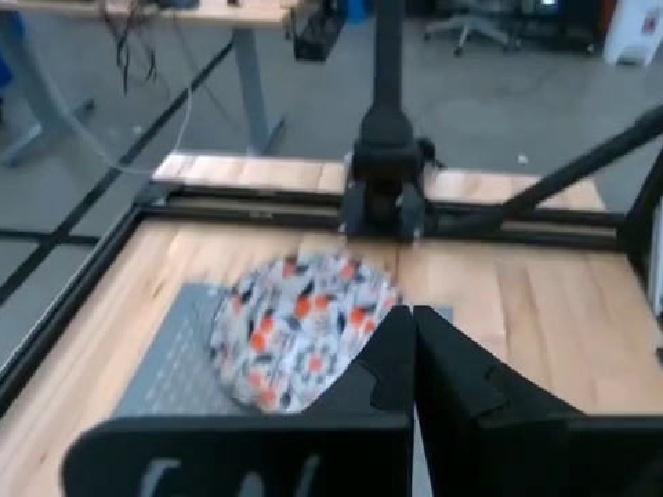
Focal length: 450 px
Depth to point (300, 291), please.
Around 32 centimetres.

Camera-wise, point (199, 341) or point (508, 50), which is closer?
I'd say point (199, 341).

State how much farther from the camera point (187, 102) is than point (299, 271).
Point (187, 102) sits 273 centimetres further back.

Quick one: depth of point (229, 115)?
About 288 centimetres.

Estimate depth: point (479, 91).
It's roughly 312 centimetres from the lens.

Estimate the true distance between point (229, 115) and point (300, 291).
The distance is about 277 centimetres.

